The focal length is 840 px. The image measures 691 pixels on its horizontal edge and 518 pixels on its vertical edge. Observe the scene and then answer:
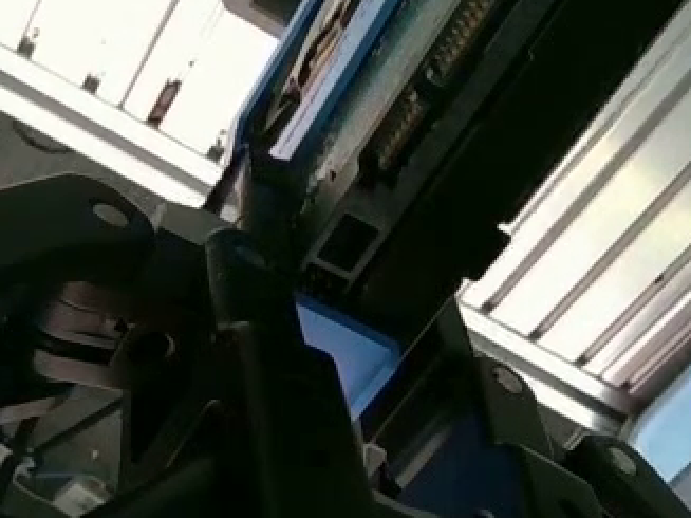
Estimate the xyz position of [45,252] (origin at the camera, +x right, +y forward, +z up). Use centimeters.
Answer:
(-3.5, 9.5, 0.1)

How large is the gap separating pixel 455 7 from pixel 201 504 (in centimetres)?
7.6

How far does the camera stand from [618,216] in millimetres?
519

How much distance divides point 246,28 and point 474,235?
361 mm

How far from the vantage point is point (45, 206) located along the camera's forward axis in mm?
102

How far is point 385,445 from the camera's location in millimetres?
133

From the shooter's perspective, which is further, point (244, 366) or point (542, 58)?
point (542, 58)

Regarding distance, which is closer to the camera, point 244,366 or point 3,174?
point 244,366

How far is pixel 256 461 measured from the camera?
3.08 inches

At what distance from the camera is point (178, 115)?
479mm

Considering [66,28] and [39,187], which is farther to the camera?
[66,28]

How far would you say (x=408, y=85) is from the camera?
122mm

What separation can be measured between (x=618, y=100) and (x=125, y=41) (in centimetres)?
27.5

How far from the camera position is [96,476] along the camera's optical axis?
1662 millimetres

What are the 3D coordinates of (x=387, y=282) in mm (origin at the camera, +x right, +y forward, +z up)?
(6, 128, -4)

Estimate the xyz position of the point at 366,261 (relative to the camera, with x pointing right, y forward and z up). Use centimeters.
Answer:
(0.3, 12.7, 0.0)

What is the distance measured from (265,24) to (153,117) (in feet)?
0.291

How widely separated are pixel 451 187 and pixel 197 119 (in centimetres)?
37.9

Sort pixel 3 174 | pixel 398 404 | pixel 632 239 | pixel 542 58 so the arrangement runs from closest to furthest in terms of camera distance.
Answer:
pixel 542 58, pixel 398 404, pixel 632 239, pixel 3 174

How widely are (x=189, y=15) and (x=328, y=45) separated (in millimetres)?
299

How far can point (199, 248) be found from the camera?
120 mm

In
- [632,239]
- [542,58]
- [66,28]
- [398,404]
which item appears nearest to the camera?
[542,58]

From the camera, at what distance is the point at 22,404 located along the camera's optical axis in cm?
10.3
